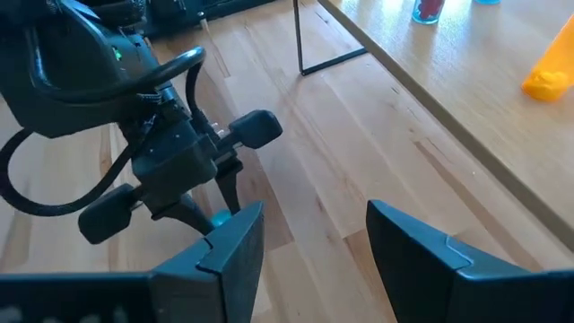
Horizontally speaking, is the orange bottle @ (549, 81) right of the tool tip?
Yes.
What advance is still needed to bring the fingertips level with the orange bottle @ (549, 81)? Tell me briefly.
Still 88 millimetres.
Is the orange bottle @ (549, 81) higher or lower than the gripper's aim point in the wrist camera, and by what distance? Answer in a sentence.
That's 40 millimetres up, gripper frame.
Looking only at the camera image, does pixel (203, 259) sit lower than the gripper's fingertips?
Yes.
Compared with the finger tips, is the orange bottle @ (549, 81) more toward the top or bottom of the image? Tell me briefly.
The orange bottle @ (549, 81) is nearer the top of the image than the finger tips.
